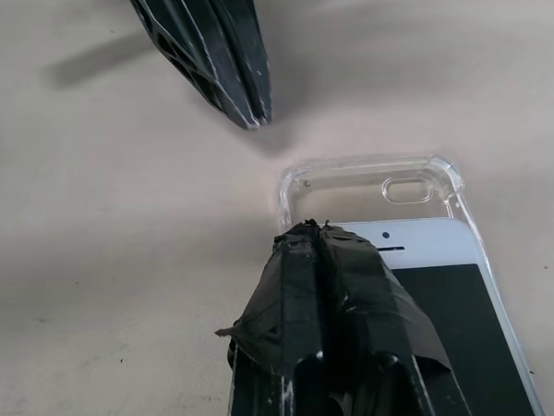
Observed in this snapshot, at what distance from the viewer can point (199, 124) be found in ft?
0.387

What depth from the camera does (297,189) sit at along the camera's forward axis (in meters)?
0.115

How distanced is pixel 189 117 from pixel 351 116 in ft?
0.177

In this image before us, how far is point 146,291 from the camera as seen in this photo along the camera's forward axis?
0.101 metres

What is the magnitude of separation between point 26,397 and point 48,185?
60 millimetres

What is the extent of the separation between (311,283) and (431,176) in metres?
0.072

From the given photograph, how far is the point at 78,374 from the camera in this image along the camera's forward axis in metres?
0.092

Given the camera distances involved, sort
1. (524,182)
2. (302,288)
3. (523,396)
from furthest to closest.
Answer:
(524,182), (523,396), (302,288)

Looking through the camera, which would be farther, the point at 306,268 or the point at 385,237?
the point at 385,237

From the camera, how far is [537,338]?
99 millimetres

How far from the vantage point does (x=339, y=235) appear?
94mm

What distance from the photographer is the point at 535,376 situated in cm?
9.5

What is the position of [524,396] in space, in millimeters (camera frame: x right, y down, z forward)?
(62, 47, 89)

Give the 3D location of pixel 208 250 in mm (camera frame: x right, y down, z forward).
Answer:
(-20, 12, 105)

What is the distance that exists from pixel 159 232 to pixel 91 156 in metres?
0.035

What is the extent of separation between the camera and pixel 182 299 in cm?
10.0

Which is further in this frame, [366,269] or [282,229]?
[282,229]
